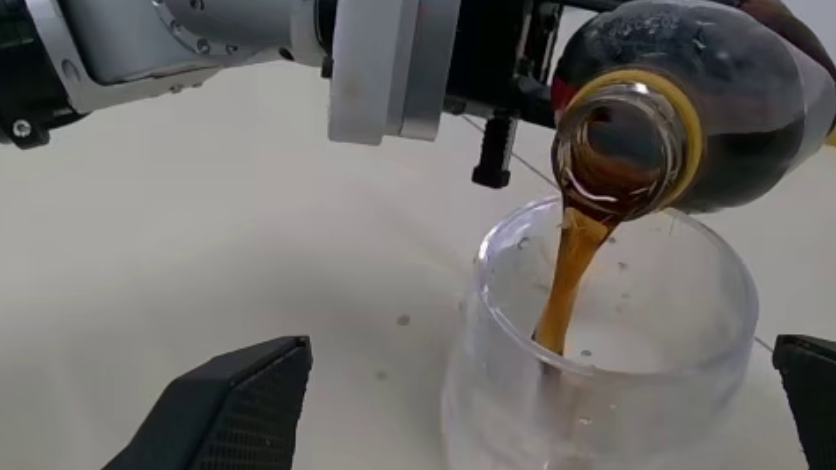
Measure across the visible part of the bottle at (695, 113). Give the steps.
Physical size ~ 4.8 cm
Edge pixels: (683, 0), (707, 212)
Size in the image = sqrt((707 - 683)**2 + (212 - 0)**2) = 213 px
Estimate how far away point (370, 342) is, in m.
0.360
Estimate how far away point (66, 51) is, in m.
0.235
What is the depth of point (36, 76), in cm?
24.0
